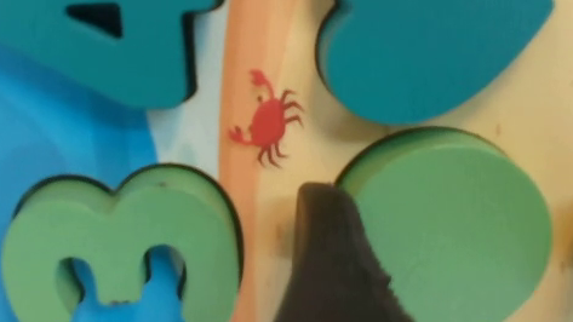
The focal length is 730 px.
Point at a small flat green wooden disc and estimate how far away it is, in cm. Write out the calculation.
Position in the image: (452, 228)
Opposite edges: (406, 130), (508, 315)
Span in the image = sqrt((508 - 406)^2 + (315 - 130)^2) = 211 px
Actual span: about 3.4 cm
Depth = focal length * actual span / span in the image = 730 * 3.4 / 211 = 11.8 cm
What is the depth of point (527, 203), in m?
0.115
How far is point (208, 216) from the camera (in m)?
0.115
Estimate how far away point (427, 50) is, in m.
0.111
